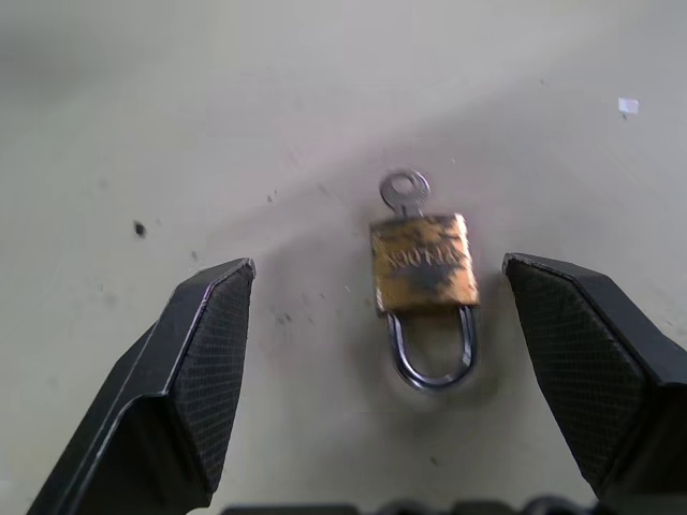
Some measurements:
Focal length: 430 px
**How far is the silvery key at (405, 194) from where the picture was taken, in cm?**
11.3

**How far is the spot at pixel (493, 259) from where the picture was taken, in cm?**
10.4

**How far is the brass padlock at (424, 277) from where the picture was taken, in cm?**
9.7

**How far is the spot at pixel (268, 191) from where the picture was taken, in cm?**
12.2

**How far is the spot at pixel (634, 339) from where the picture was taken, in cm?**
6.2

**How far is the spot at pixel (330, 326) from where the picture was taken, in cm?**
10.5

